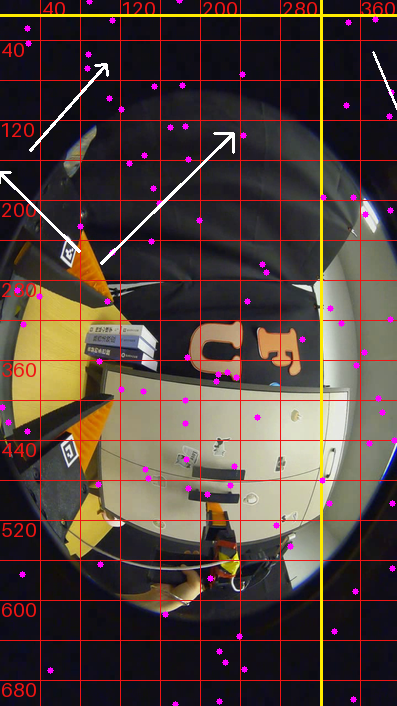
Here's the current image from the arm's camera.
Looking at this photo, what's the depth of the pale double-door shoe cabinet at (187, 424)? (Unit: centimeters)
42.5 cm
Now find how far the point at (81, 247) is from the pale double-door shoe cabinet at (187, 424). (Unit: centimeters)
43.6 cm
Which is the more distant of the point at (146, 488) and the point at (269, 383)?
the point at (269, 383)
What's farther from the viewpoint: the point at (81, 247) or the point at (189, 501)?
the point at (189, 501)
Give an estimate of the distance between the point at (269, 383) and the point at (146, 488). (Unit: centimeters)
82.4 cm
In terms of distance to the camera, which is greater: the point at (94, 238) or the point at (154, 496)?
the point at (94, 238)
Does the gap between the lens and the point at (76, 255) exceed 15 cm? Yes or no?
no
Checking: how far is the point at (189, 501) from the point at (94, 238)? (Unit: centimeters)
123.9 cm
